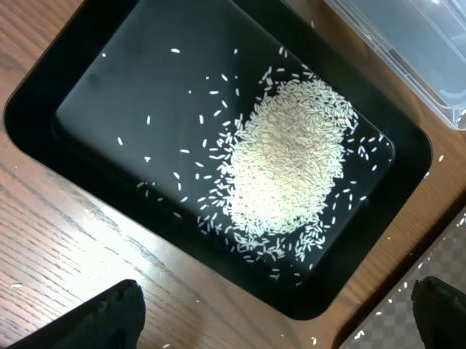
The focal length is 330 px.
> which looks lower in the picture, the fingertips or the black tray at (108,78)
The fingertips
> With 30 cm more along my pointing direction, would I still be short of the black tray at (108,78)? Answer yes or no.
No
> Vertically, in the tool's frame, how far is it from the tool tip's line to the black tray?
3.4 cm up
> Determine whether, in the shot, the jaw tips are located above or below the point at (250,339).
Above
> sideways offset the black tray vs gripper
12.7 cm to the left
